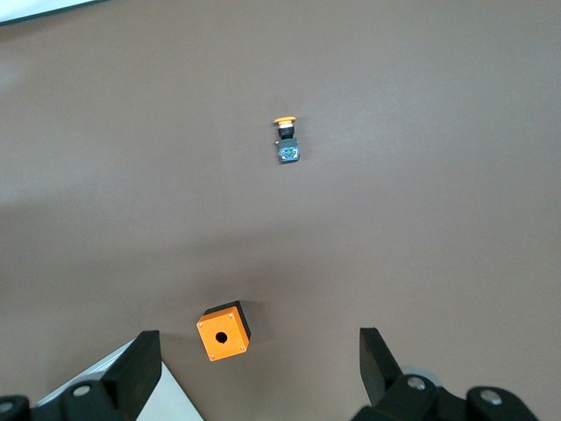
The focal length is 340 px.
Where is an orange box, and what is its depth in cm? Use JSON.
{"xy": [223, 326], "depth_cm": 60.5}
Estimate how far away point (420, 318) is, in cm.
64.5
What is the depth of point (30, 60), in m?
0.635
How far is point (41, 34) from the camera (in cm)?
62.8
